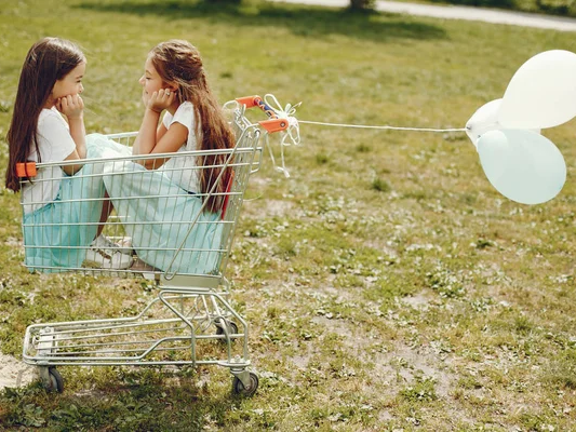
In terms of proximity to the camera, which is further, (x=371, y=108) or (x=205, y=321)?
(x=371, y=108)

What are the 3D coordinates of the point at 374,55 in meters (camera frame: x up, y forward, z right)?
(3.40, 15.18, 1.83)

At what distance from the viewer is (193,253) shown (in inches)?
153

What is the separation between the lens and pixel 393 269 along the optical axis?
19.0ft

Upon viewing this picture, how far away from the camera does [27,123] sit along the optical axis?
3.76 metres

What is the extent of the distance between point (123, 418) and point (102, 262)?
83 cm

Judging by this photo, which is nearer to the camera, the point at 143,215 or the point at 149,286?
the point at 143,215

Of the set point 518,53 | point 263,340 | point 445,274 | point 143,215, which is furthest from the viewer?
point 518,53

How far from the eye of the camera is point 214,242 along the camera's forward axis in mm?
3890

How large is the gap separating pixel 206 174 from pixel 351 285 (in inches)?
79.1

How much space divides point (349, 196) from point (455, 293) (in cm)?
210

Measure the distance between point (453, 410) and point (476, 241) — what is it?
259 cm

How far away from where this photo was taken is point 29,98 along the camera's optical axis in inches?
149

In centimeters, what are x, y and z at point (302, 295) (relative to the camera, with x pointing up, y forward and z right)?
(-59, 527, 10)

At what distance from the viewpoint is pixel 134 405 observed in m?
3.86

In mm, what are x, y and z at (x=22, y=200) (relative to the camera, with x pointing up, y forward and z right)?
(84, 3861, -1432)

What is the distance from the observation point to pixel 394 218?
6793 millimetres

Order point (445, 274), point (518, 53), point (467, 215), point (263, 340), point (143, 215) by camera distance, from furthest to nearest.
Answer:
1. point (518, 53)
2. point (467, 215)
3. point (445, 274)
4. point (263, 340)
5. point (143, 215)

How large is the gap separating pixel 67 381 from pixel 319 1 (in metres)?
19.9

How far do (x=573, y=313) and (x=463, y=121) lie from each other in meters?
5.67

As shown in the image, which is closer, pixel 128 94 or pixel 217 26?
pixel 128 94

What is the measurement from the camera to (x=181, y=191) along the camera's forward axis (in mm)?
3811

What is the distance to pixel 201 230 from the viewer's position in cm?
386
